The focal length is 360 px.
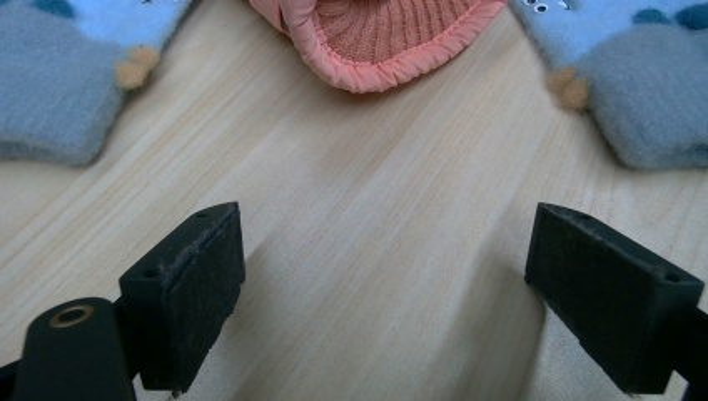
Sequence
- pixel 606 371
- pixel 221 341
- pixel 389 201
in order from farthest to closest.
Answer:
pixel 389 201
pixel 221 341
pixel 606 371

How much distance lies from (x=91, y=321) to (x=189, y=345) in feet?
0.053

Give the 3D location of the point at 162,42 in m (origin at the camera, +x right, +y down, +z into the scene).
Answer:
(-0.074, -0.061, 0.140)

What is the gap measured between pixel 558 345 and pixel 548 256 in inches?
1.18

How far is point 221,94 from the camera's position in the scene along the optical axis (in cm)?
13.5

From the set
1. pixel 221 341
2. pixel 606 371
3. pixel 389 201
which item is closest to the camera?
pixel 606 371

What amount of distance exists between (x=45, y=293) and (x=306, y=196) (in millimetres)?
78

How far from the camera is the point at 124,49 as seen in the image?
12.9 centimetres

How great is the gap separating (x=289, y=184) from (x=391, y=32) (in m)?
0.060

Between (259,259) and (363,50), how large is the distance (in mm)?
72

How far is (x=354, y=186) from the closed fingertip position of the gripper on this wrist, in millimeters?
16

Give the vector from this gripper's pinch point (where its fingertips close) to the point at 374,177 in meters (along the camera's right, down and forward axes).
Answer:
(-0.003, -0.015, 0.005)

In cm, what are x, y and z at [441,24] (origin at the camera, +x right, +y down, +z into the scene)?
(3.1, -6.3, 12.8)

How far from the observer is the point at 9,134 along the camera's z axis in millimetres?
106

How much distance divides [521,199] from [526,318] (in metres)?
0.037

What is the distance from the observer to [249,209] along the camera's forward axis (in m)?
0.113

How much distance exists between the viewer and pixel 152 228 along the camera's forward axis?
0.361 ft

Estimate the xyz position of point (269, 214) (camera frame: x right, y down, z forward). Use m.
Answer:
(-0.026, 0.004, 0.113)

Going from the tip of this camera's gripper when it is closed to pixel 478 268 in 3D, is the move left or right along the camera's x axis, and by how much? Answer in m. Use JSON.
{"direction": "right", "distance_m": 0.027}

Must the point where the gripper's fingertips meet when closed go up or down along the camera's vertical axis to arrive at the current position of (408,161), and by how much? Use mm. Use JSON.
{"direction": "up", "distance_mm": 21}

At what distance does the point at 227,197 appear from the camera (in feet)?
0.376

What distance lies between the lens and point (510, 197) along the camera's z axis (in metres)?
0.116

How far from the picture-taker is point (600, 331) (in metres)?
0.070

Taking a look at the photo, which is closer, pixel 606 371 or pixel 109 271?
pixel 606 371

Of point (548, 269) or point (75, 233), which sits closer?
point (548, 269)

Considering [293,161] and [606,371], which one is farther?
[293,161]

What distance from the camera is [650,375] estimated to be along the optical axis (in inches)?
2.46
